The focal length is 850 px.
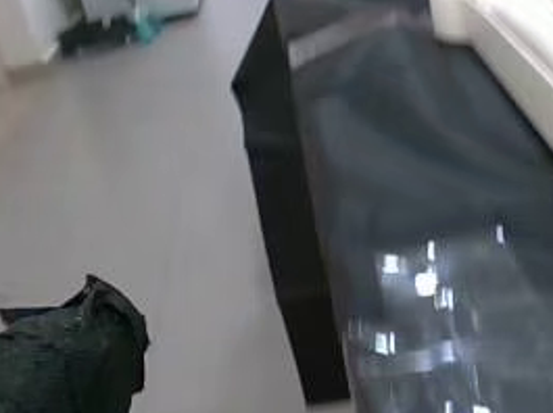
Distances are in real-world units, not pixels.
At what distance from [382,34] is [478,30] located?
98 millimetres

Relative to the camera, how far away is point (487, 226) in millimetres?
325

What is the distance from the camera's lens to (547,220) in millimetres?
320

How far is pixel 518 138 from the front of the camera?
1.294 ft

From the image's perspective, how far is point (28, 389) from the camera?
78 millimetres

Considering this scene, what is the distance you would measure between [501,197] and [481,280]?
6.3 centimetres

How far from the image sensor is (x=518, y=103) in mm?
429

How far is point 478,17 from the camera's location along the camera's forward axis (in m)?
0.498

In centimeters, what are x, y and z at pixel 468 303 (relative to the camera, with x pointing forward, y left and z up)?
(28.1, -6.5, -3.3)

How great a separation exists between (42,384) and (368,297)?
0.227 m

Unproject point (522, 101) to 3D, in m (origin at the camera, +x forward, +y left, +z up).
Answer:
(0.413, -0.122, 0.052)

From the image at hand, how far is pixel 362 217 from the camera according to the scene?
35.4cm

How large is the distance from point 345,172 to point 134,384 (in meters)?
0.300

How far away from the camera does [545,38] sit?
1.345 feet

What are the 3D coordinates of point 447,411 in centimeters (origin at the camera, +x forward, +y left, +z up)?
(23.6, -4.9, -5.9)

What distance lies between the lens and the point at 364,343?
0.903 ft
